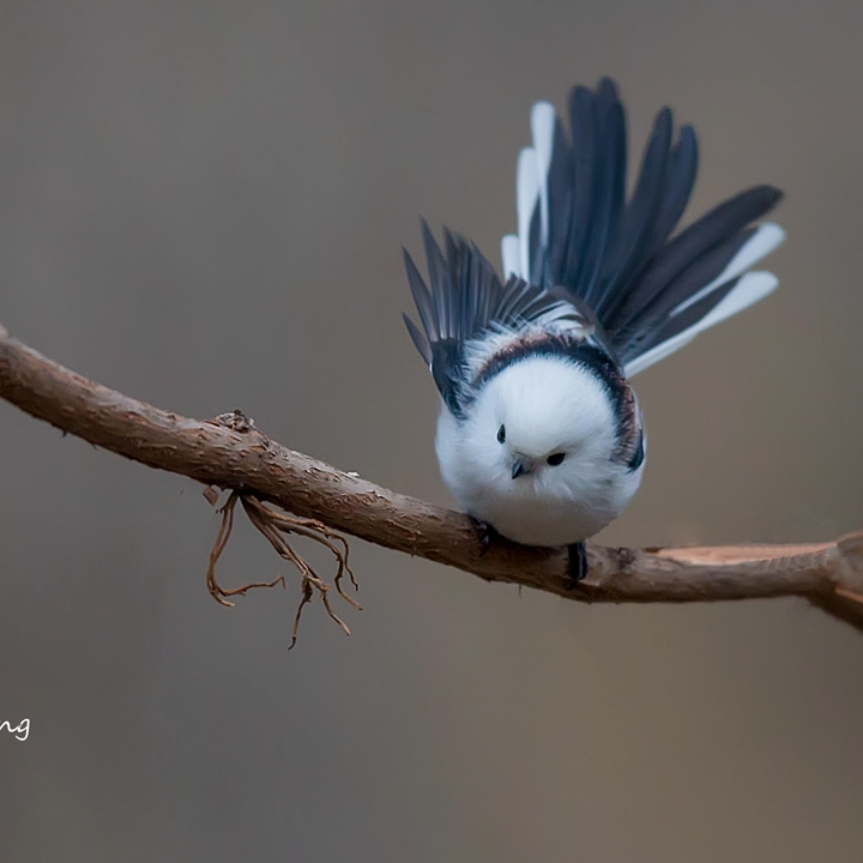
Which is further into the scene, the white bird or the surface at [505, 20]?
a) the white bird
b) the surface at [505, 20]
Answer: b)
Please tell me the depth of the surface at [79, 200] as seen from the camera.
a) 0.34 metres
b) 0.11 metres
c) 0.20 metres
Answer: a)
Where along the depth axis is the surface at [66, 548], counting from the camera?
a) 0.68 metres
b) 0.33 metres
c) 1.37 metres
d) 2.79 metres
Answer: b)
